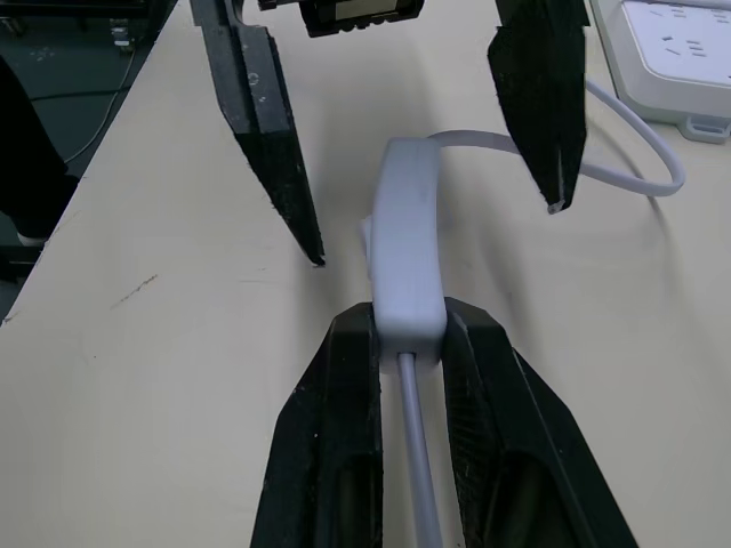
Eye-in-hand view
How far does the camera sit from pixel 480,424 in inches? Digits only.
2.6
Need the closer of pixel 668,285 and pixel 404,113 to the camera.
pixel 668,285
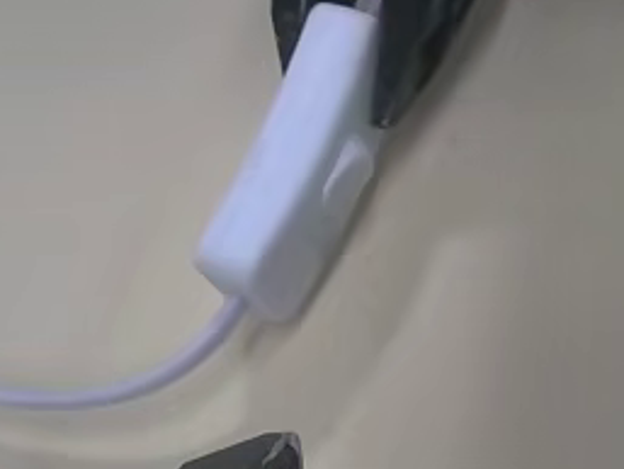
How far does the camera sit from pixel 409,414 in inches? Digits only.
6.9
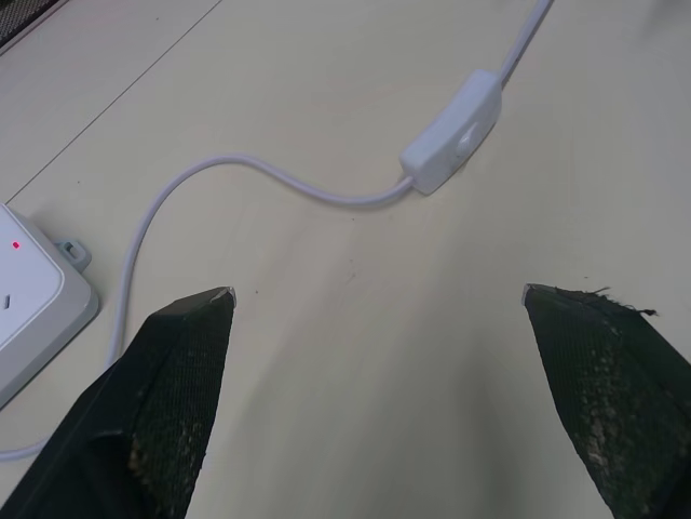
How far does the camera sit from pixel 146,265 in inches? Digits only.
8.9
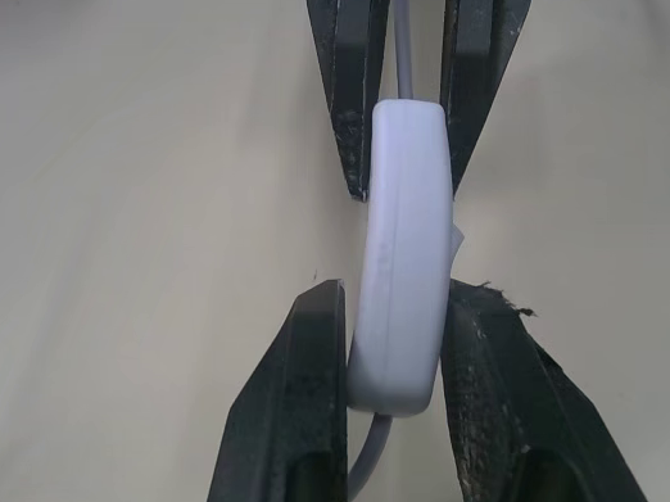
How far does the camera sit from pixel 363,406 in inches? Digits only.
3.1
